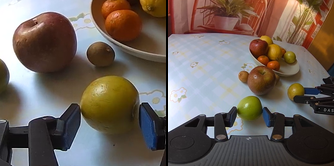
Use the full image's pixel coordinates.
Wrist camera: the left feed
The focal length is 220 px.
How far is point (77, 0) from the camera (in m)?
0.33
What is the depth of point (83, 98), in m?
0.14
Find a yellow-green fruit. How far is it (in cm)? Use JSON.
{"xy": [109, 104], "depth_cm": 13.2}
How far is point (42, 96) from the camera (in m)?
0.21
